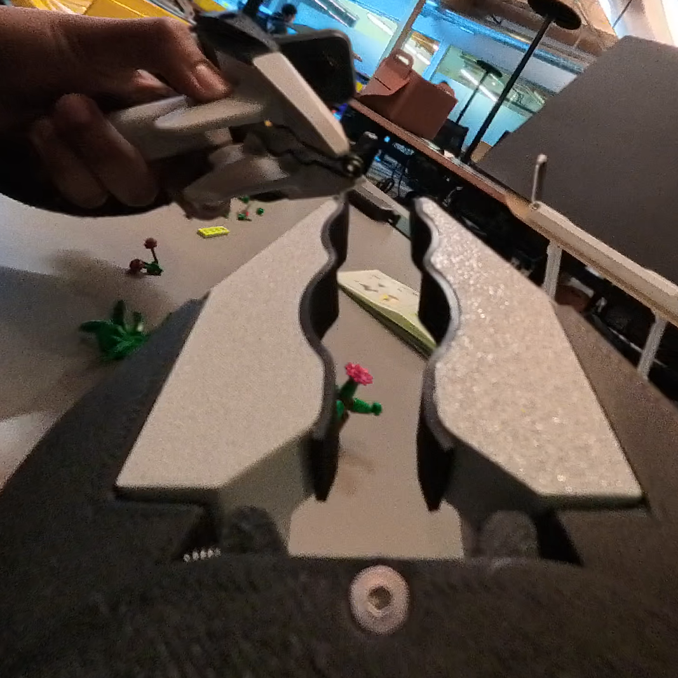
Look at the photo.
point <479, 339> depth estimate:
3in.
straight-line distance point <520, 307> to point <275, 508>:
2in.
point <520, 307> depth from viewpoint:
4in.
nearer to lens (point <275, 508> / point <243, 149>):
Point <275, 508>.
nearer the camera, point <495, 193> or point <18, 93>:
Point <18, 93>.
point <439, 454> depth estimate:
3in.
